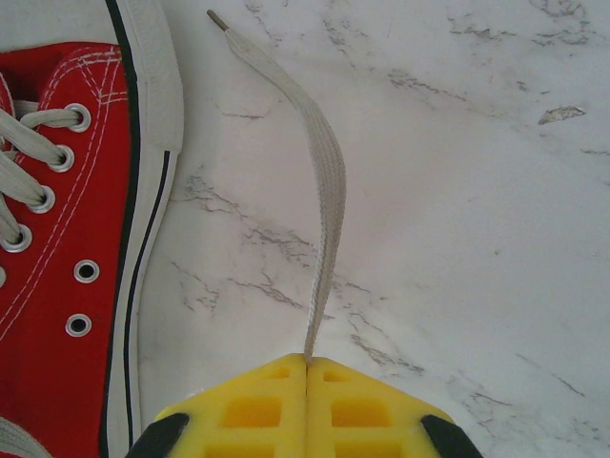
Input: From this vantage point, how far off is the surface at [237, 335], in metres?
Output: Approximately 0.160 m
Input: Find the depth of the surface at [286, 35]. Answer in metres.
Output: Approximately 0.157 m
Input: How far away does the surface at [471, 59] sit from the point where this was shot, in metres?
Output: Approximately 0.140 m
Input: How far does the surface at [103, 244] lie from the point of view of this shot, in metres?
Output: Approximately 0.134 m
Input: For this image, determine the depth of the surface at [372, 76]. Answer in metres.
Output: Approximately 0.148 m
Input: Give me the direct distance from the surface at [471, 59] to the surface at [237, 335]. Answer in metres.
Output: Approximately 0.144 m
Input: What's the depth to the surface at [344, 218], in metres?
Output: Approximately 0.150 m
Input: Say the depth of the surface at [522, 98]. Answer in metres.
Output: Approximately 0.136 m
